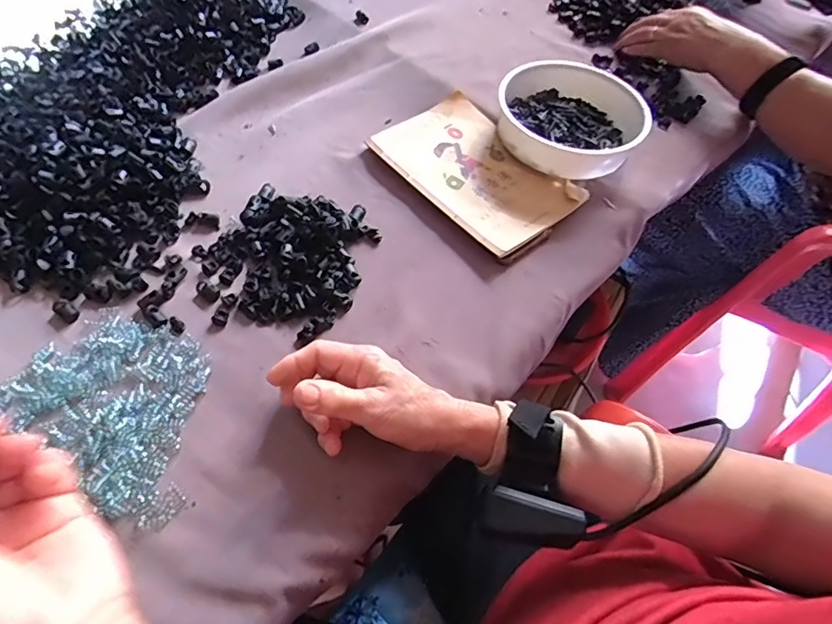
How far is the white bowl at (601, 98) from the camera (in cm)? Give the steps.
Edges: (497, 119), (653, 120)
Real size ≈ 17.9 cm
Apparent size = √((653 − 497)² + (120 − 119)²) = 156 px
Focal length ≈ 500 px
Depth = focal length × real size ÷ apparent size = 500 × 17.9 ÷ 156 = 57.4 cm
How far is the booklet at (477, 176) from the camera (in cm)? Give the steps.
Edges: (405, 119), (548, 234)
Real size ≈ 20.1 cm
Apparent size = √((548 − 405)² + (234 − 119)²) = 184 px
Depth = focal length × real size ÷ apparent size = 500 × 20.1 ÷ 184 = 54.6 cm
